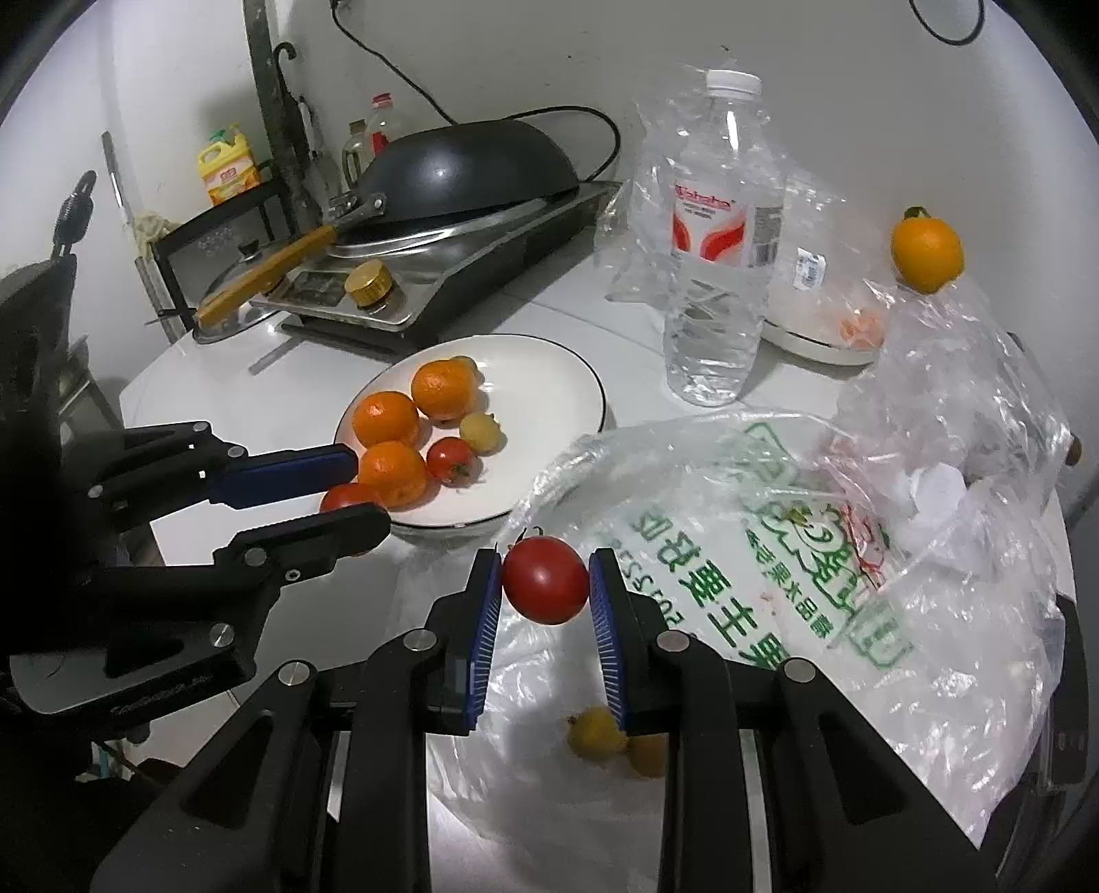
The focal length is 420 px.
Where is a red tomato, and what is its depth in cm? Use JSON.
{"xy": [543, 575], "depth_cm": 11.5}
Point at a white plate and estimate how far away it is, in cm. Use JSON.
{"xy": [540, 389], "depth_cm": 29.6}
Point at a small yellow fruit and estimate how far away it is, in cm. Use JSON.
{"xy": [597, 739], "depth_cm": 13.4}
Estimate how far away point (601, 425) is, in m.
0.24
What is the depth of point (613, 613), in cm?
8.9
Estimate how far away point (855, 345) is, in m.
0.27
